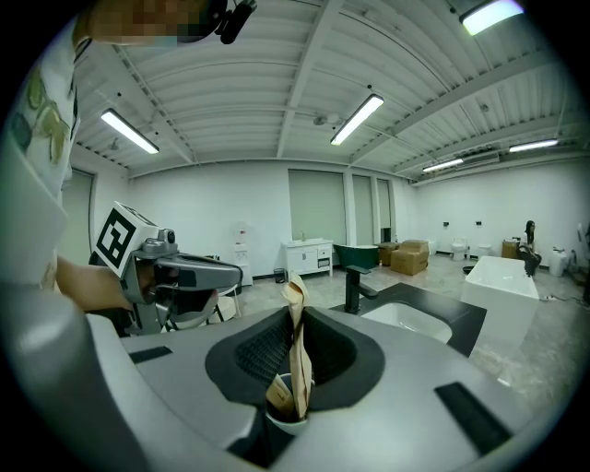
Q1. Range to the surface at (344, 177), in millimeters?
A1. Somewhere near 3820 millimeters.

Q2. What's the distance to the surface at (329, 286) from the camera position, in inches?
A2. It's roughly 108.9 inches from the lens.

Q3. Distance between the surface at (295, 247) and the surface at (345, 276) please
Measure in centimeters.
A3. Just about 139.1 centimeters.

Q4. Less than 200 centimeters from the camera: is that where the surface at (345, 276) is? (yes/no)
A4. No

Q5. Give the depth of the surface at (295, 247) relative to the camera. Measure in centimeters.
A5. I'd say 301.7 centimeters.

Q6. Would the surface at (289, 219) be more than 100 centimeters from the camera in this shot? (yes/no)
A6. Yes

